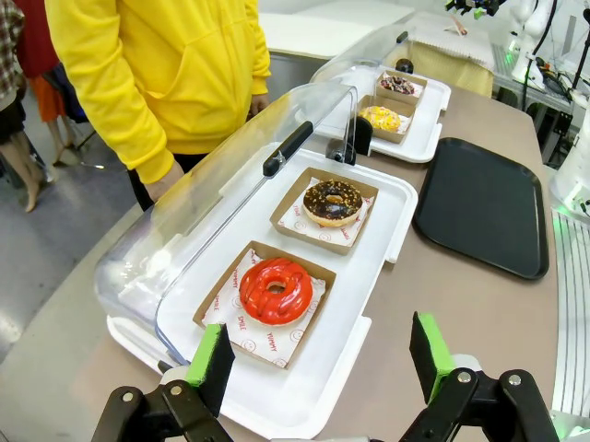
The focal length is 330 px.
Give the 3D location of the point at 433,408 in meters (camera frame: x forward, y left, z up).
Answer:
(0.083, -0.041, -0.054)

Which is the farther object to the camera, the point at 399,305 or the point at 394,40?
the point at 394,40

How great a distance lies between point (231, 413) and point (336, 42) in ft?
4.265

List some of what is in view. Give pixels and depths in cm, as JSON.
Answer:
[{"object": "chocolate-glazed donut", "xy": [332, 202], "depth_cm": 52.2}, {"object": "red-glazed donut", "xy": [275, 290], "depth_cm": 41.9}]

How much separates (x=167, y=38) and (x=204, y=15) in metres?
0.082

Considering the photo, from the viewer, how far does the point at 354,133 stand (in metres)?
0.563

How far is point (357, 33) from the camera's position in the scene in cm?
130.2

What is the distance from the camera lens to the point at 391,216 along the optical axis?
0.537m

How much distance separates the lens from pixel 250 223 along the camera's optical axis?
0.529 metres

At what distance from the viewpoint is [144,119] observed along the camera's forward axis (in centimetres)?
53.9

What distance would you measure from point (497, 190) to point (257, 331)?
1.774 feet

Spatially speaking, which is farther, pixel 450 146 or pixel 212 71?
pixel 450 146

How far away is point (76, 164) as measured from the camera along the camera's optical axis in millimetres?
2166

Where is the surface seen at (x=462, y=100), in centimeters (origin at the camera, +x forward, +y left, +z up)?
(86.6, -50.1, 37.5)

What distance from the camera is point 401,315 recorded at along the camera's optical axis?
16.65 inches

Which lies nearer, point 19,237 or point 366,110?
point 366,110

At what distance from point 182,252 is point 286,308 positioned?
167mm

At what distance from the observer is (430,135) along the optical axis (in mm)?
678
